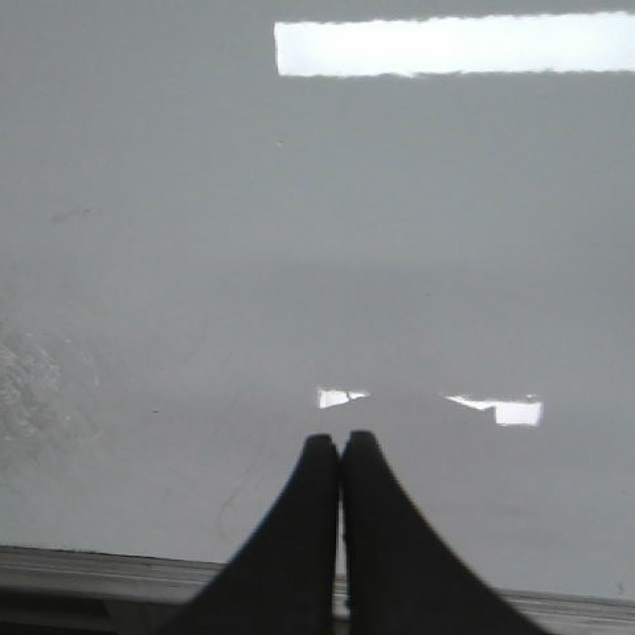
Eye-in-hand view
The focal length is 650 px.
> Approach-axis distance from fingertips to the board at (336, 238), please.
About 19.9 cm, forward only.
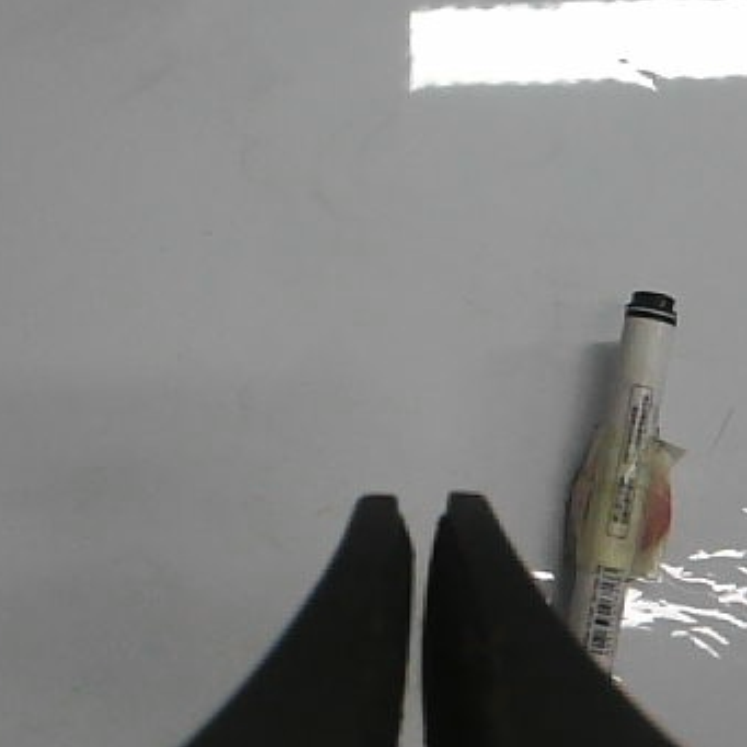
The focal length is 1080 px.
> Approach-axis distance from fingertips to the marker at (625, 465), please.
About 17.4 cm, forward only.
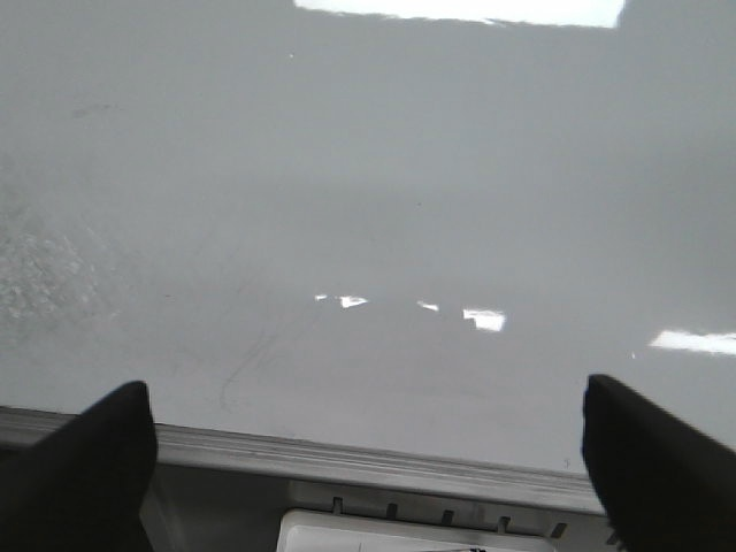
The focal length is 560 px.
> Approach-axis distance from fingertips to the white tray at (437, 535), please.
About 22.2 cm, forward only.
